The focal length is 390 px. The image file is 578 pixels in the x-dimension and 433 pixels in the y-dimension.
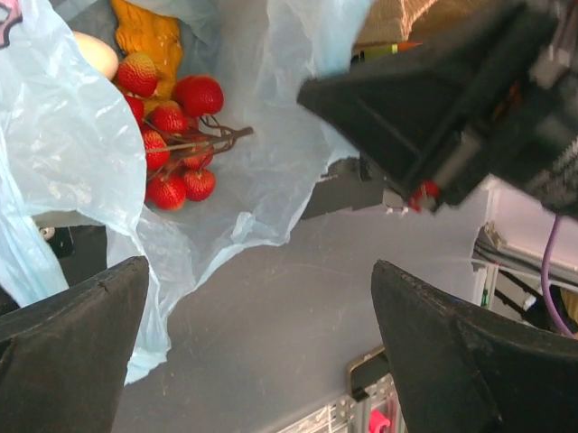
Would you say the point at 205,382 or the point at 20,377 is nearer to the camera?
the point at 20,377

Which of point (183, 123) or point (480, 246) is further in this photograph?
point (480, 246)

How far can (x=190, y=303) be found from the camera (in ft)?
1.662

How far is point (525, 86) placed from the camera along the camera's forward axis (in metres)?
0.143

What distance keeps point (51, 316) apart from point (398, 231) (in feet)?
2.174

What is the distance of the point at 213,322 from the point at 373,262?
0.983 ft

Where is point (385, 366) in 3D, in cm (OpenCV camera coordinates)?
(18.6, 29.3, 76.8)

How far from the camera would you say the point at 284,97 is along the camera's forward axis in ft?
0.983

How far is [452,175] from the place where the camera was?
174 millimetres

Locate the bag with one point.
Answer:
(51, 153)

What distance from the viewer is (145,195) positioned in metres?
0.380

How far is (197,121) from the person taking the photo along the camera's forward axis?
14.78 inches

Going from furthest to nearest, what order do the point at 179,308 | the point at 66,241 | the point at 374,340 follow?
the point at 374,340, the point at 179,308, the point at 66,241

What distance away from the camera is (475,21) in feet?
0.507

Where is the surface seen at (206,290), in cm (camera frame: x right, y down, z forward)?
(-11.1, 9.8, 51.5)

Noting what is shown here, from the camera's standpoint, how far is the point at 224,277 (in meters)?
0.525

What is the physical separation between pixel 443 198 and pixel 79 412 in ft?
0.534

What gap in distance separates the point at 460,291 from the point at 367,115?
784mm
